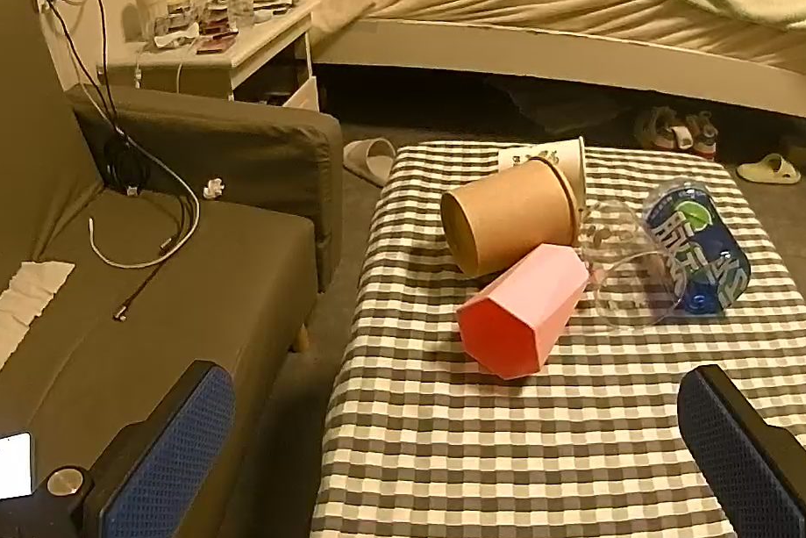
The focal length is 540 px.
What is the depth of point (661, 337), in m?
0.396
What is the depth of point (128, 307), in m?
0.659
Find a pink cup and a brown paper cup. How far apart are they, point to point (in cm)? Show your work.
Pink cup: pixel (516, 319), depth ~ 33.4 cm
Brown paper cup: pixel (496, 217), depth ~ 40.8 cm
Difference across the image ~ 6.4 cm
Depth difference = 40.8 - 33.4 = 7.4 cm
Straight-line distance = sqrt(difference across the image**2 + depth difference**2) = sqrt(6.4**2 + 7.4**2) = 9.8 cm
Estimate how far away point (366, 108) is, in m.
1.792
